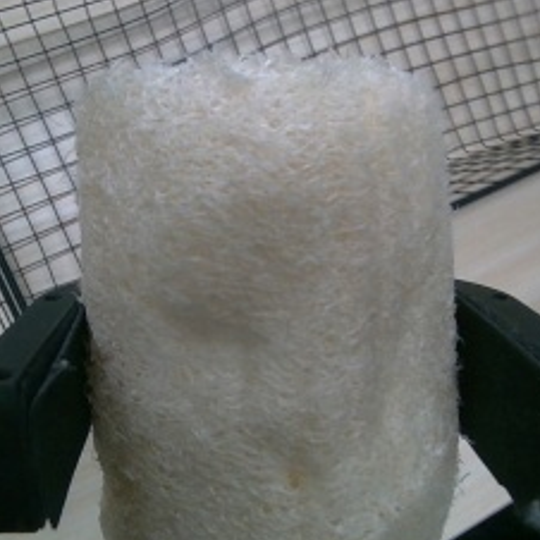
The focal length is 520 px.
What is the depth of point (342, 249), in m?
0.068
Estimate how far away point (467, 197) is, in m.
0.206
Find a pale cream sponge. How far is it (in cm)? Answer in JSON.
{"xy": [266, 235], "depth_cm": 6.7}
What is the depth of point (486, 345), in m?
0.082
